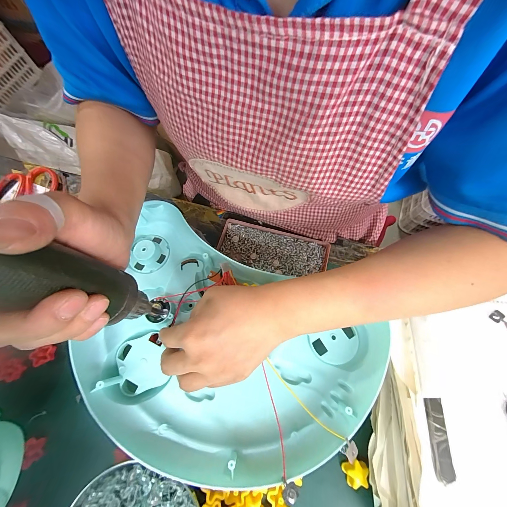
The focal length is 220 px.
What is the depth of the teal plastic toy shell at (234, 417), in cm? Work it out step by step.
Endpoints: (127, 266), (375, 401)
Physical span: about 30.8 cm
Span in pixels = sqrt((375 - 127)^2 + (401 - 266)^2) = 282 px
Depth = focal length * physical span / span in pixels = 220 * 30.8 / 282 = 24.0 cm
